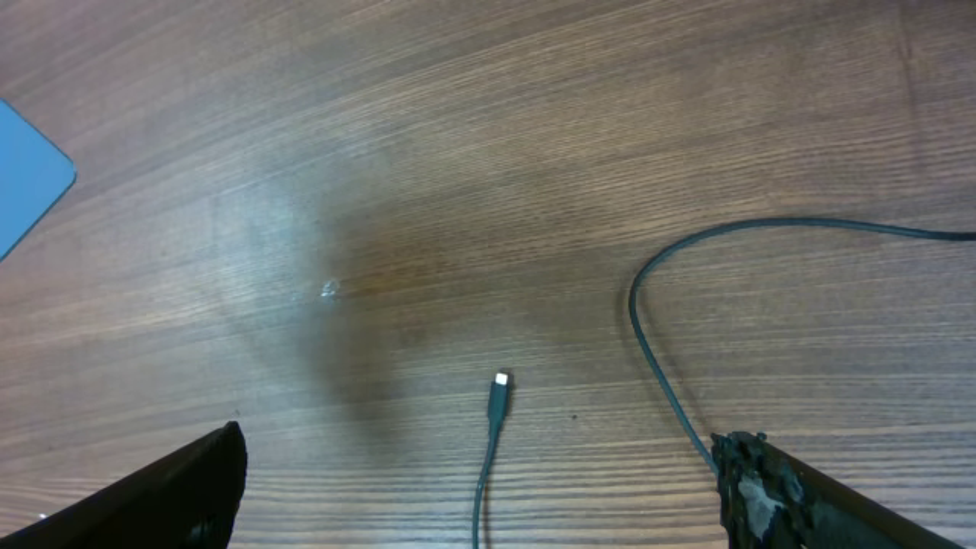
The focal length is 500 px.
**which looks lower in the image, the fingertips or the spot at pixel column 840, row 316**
the fingertips

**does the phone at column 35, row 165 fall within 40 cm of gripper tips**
yes

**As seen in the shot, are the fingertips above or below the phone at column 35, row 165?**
below

